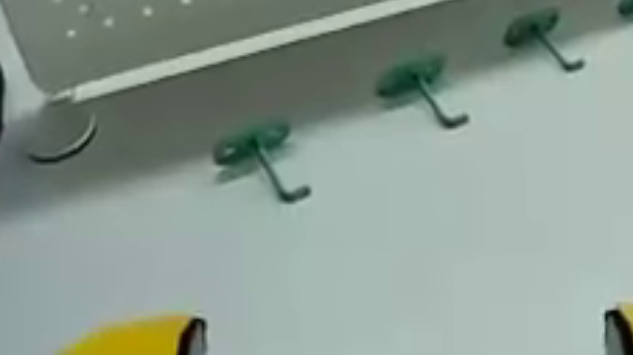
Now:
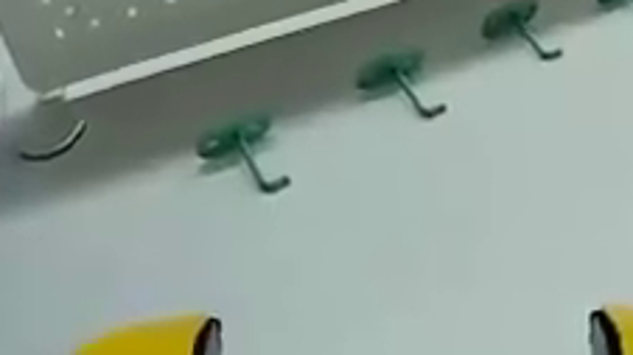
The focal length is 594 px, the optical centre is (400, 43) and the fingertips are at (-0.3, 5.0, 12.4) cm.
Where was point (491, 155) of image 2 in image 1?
[511, 166]
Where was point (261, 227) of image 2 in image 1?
[278, 236]
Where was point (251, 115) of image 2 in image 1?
[270, 121]
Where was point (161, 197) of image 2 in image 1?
[175, 202]
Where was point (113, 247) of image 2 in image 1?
[124, 252]
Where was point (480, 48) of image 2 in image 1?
[503, 58]
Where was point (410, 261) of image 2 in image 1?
[432, 273]
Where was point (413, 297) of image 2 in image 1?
[435, 310]
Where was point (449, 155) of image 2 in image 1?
[470, 165]
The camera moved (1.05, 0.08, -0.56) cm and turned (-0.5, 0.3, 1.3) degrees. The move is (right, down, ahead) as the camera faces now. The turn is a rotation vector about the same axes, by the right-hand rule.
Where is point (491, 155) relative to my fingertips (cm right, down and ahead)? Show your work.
Same point in image 1: (511, 166)
Lens distortion: too large to triangulate
Estimated depth ≈ 29.9 cm
Right of the camera = (x - centre x) × depth / focal length = (491 - 400) × 29.9 / 594 = 4.6 cm
Down from the camera = (y - centre y) × depth / focal length = (155 - 43) × 29.9 / 594 = 5.6 cm
From the fingertips = (right, down, depth) - fingertips = (4.6, 5.6, 29.9) - (-0.3, 5.0, 12.4) = (4.9, 0.6, 17.5) cm
Between the fingers? no
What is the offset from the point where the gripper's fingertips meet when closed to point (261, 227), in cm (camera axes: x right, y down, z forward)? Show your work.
Same point in image 1: (278, 236)
Lens distortion: too large to triangulate
Estimated depth ≈ 26.8 cm
Right of the camera ≈ -6.6 cm
Down from the camera ≈ 8.8 cm
From the fingertips = (right, down, depth) - fingertips = (-6.6, 8.8, 26.8) - (-0.3, 5.0, 12.4) = (-6.3, 3.8, 14.4) cm
Between the fingers? no
